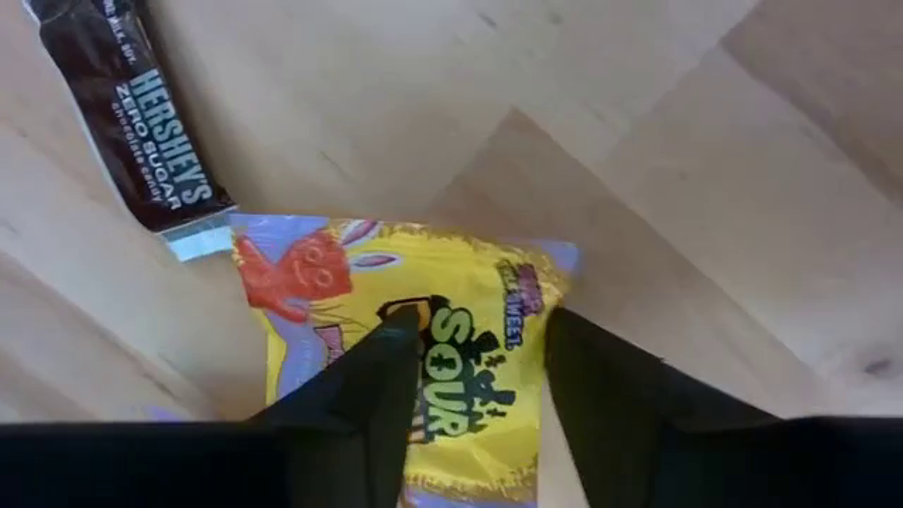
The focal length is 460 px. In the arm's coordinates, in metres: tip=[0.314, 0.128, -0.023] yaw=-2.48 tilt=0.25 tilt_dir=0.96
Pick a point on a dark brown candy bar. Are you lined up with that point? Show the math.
Dark brown candy bar: at (155, 171)
Spot straight below the gripper: (494, 328)
Offset right in the picture ≈ -0.073 m
Offset up in the picture ≈ 0.037 m
Picture right, in the arm's axes = (cos(yaw), sin(yaw)) = (cos(-2.48), sin(-2.48)) = (-0.789, -0.614)
Picture up, in the arm's axes = (-sin(yaw), cos(yaw)) = (0.614, -0.789)
Move = offset right · picture right + offset up · picture up = -0.073 · (-0.789, -0.614) + 0.037 · (0.614, -0.789) = (0.080, 0.016) m
Goal = tip + move = (0.314, 0.128) + (0.080, 0.016) = (0.394, 0.144) m
Distance to move = √(0.080² + 0.016²) = 0.082 m
Lined up (within 0.02 m)? 0.082 ≥ 0.02, so no
